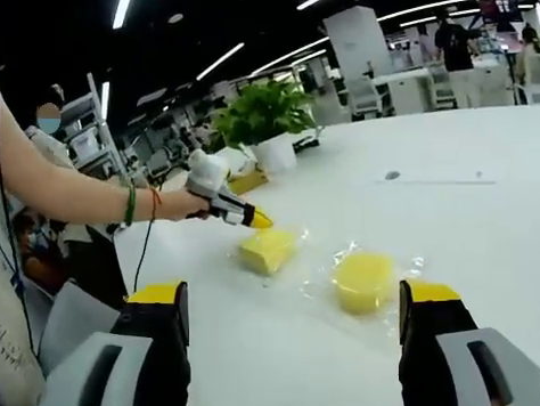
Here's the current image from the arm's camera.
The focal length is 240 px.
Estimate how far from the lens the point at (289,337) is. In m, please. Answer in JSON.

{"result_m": 0.27}

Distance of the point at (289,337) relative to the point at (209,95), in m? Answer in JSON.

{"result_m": 5.65}

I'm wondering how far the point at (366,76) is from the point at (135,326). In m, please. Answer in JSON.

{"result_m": 3.59}

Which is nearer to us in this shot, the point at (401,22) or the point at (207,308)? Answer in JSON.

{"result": "point at (207,308)"}

